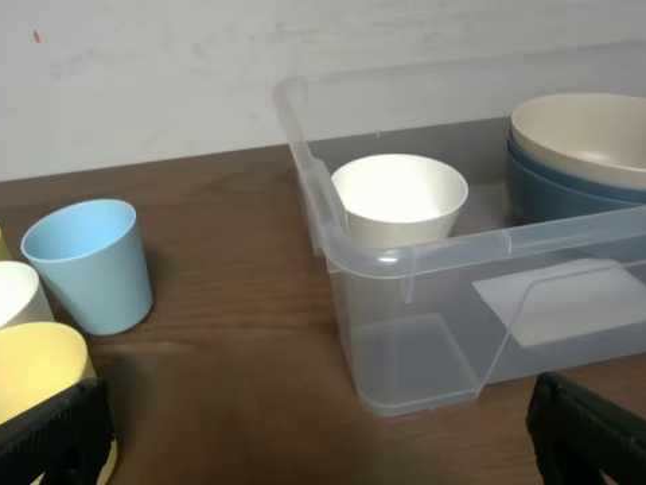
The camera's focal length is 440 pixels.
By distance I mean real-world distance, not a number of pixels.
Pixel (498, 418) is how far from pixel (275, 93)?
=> 289 mm
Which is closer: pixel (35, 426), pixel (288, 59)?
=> pixel (35, 426)
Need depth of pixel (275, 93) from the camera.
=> 362 mm
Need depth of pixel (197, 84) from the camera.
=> 541 mm
